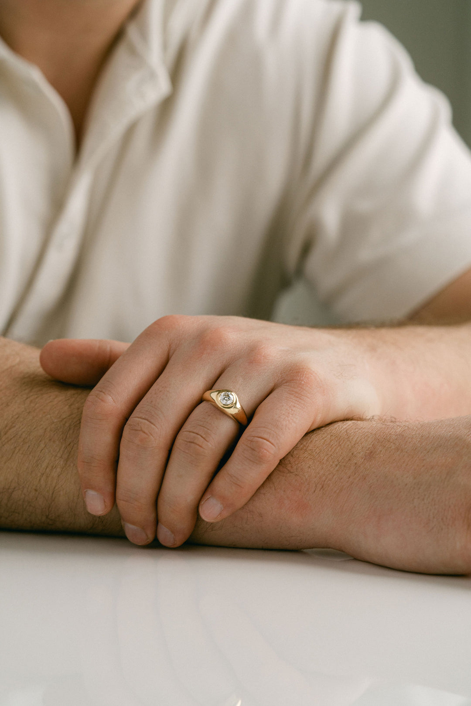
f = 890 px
Measure the straight-line distance from pixel (168,373) to the gold signet ring seen at (226,404).
Answer: 1.4 inches
Measure how far pixel (397,522) and pixel (322,425) are from each other.
Answer: 2.9 inches
Where along the depth axis is the gold signet ring, counting from the camera?
Answer: 16.7 inches
Guess how far pixel (168,373) is from the lens.
Answer: 17.3 inches
is pixel (230,441) closer than 30 inches to the camera
Yes or no?
Answer: yes
Depth of pixel (322,425) from the viewer?
Answer: 18.1 inches
